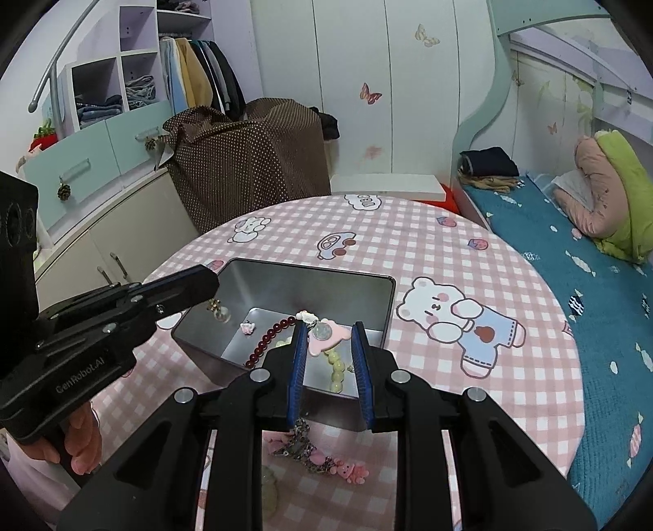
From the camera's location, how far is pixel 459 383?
166 millimetres

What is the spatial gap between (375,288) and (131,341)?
16.0 cm

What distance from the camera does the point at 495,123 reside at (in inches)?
41.36

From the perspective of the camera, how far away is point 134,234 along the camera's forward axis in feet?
2.264

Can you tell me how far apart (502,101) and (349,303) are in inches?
61.62

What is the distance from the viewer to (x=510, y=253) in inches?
10.91

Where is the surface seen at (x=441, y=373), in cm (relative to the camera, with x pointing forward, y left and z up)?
(17.7, -9.4, -8.8)

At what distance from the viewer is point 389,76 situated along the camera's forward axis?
1063 millimetres

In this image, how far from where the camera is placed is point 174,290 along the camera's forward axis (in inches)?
4.49

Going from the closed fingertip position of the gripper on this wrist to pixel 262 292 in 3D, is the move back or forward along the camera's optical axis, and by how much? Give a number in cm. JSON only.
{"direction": "forward", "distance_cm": 10.5}

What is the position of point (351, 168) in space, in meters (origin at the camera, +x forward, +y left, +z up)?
(1.468, -0.152, 0.598)

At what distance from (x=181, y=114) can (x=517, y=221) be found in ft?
4.952

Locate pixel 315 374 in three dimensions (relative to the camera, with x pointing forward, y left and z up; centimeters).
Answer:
(19.2, 0.9, -8.8)

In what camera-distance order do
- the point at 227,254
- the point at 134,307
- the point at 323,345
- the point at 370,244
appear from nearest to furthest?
the point at 134,307
the point at 323,345
the point at 370,244
the point at 227,254

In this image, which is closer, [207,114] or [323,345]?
[323,345]

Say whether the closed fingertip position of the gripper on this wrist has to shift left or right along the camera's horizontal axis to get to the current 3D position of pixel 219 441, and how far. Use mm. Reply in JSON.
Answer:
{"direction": "left", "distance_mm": 29}

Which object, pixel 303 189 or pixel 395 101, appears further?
pixel 395 101

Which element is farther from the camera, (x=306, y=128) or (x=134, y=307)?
(x=306, y=128)

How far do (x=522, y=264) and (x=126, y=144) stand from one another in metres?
1.185

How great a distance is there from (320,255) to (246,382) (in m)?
0.252

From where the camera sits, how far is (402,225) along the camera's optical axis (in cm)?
35.5

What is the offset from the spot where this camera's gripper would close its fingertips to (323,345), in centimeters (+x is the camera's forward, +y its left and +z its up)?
(0.3, 0.3, -0.7)

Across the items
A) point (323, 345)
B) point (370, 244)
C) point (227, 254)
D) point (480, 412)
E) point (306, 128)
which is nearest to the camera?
point (480, 412)

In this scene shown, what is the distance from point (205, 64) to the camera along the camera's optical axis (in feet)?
2.749

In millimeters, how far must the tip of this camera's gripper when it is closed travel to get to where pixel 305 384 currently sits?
83

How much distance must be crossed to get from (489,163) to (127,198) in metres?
1.594

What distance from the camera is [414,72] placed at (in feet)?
3.335
